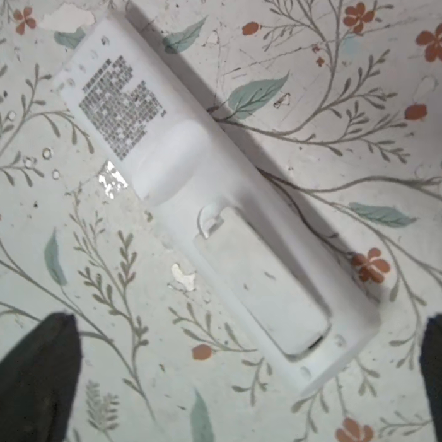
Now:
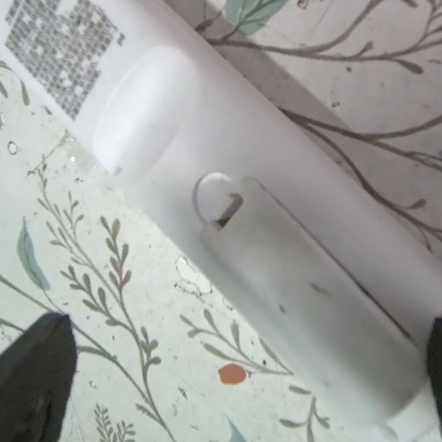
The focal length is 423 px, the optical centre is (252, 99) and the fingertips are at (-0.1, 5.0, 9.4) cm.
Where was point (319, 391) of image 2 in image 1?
[264, 346]
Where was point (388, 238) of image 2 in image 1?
[313, 250]
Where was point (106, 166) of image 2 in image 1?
[139, 193]
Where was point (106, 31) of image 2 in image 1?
[154, 107]
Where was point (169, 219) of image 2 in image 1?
[178, 230]
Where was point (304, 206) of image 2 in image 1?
[267, 228]
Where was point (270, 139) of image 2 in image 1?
[250, 186]
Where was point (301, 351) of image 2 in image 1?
[254, 315]
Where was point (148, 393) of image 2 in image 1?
[134, 369]
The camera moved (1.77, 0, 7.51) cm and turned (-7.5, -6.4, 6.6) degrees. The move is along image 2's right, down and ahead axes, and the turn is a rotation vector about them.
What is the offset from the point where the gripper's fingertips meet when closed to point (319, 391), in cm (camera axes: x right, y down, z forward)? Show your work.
In image 1: (264, 346)
Lens distortion: small
Corrected for the turn = (264, 346) rotated by (7.5, 6.4, -6.6) degrees = (333, 274)
Parallax in y = 274 − 391 = -117 px
Pixels from centre = 274 − 99 = 175 px
Depth = (focal length × move down − pixels from centre × move ahead) / parallax = (423 × 0 − 175 × 7.51) / (-117) = (0 − 1314.25) / (-117) = -1314.25 / (-117) = 11.2 cm
Right of the camera ≈ 1.8 cm
Down from the camera ≈ 7.3 cm
Offset = (right, down, depth) − fingertips = (1.8, 7.3, 11.2) − (-0.1, 5.0, 9.4) = (1.9, 2.3, 1.8) cm
If I closed now, would that point be between the fingertips? no
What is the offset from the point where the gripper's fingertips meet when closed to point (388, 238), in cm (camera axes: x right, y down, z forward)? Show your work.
In image 1: (313, 250)
Lens distortion: small, but non-square pixels can throw off triangulation
Depth ≈ 10.4 cm
Right of the camera ≈ 3.3 cm
Down from the camera ≈ 3.2 cm
Offset = (right, down, depth) − fingertips = (3.3, 3.2, 10.4) − (-0.1, 5.0, 9.4) = (3.4, -1.8, 1.0) cm
If I closed now, would that point be between the fingertips? no
